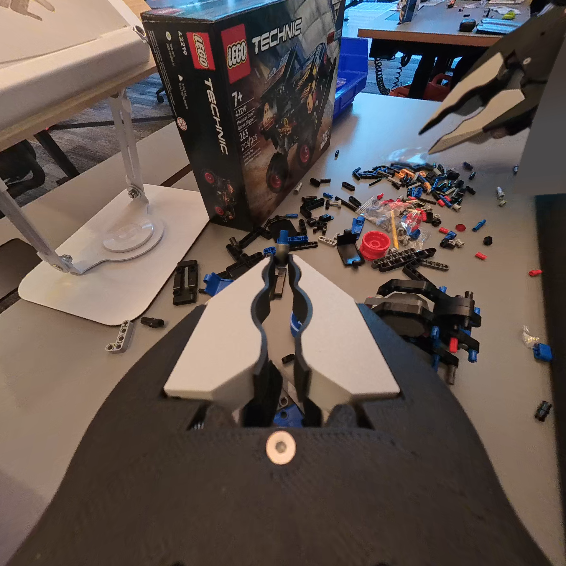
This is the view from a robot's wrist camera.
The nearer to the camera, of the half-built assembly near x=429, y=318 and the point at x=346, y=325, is the point at x=346, y=325.
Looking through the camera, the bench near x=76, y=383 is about 21.1 centimetres away.
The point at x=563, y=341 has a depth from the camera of 20.2 centimetres.
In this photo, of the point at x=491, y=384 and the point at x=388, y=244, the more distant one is the point at x=388, y=244.
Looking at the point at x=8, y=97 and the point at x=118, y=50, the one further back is the point at x=118, y=50.
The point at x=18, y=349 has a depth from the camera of 23.3 centimetres.
